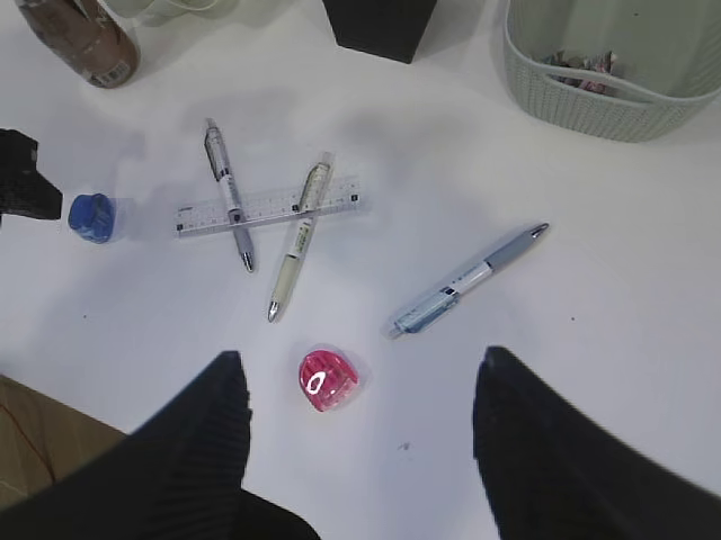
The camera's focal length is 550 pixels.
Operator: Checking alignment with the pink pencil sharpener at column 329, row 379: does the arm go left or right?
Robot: left
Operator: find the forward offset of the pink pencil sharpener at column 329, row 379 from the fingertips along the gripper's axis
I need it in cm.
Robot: 22.9 centimeters
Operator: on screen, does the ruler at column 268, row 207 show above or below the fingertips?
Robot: above
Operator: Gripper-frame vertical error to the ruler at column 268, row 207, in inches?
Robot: down: 3.4 inches
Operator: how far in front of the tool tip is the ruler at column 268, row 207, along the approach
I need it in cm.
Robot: 33.8 centimeters
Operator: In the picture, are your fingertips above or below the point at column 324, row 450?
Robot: above
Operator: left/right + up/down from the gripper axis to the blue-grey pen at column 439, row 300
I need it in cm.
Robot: right: 6.6 centimeters, then down: 13.4 centimeters
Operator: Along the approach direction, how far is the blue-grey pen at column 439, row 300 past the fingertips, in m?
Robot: 0.258 meters
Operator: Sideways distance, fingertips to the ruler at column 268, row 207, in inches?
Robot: left: 2.7 inches
